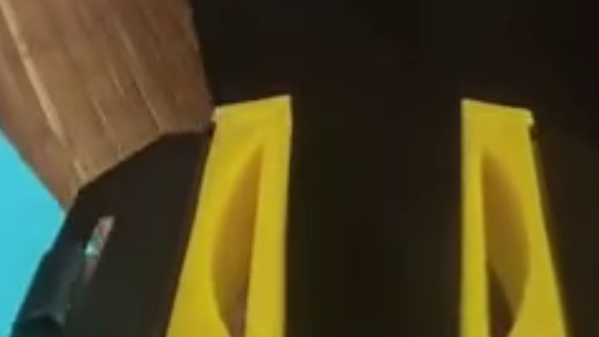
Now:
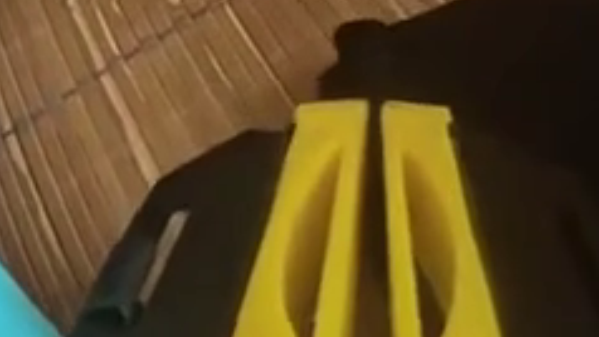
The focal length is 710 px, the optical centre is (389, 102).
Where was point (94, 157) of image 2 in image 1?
out of view
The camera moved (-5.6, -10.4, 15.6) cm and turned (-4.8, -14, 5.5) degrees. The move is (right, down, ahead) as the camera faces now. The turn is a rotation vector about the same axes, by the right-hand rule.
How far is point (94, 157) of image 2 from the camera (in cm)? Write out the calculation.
Same point in image 1: out of view, so can't triangulate
Depth by eye ~ 20.8 cm
